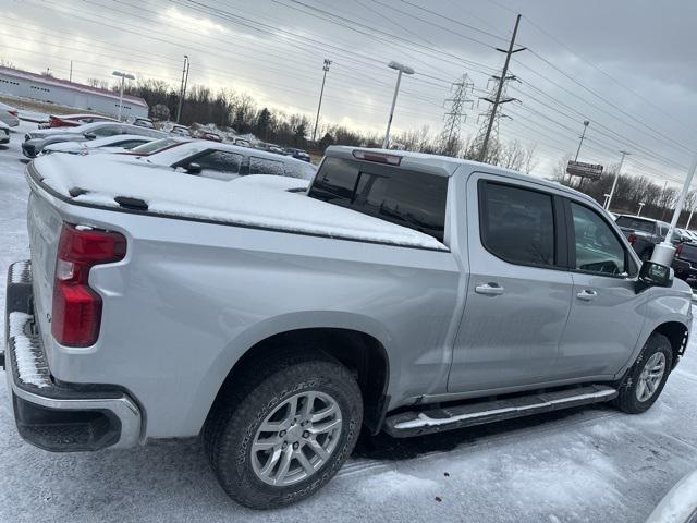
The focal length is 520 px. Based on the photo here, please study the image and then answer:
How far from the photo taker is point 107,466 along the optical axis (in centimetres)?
288

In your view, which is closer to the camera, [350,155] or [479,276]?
[479,276]

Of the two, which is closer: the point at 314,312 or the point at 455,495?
the point at 314,312

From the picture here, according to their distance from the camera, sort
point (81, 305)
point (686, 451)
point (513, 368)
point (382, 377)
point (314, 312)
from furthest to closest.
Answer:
point (686, 451) → point (513, 368) → point (382, 377) → point (314, 312) → point (81, 305)

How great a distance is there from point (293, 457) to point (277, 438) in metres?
0.17

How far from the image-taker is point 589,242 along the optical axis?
399 cm

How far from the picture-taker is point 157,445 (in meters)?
3.20

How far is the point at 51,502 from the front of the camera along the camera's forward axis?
2.51 m

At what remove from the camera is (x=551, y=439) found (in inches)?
165

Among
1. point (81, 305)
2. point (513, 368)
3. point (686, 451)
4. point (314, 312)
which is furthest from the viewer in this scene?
point (686, 451)

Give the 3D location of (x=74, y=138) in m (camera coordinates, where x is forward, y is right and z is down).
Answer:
(15.35, -8.04, -3.60)

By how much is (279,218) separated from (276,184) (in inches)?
214

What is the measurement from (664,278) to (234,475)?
3.62m

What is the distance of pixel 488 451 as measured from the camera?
379cm

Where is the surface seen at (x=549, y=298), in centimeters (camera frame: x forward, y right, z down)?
(352, 135, 25)

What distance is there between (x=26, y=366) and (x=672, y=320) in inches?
201

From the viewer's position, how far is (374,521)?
2.81m

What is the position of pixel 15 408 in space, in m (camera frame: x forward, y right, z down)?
(2.15, -1.37, 0.60)

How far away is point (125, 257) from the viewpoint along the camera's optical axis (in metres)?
2.01

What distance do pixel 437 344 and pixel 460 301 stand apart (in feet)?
0.94

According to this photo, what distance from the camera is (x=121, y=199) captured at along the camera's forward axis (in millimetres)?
2082

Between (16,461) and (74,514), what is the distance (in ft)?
1.85

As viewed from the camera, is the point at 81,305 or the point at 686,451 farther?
the point at 686,451
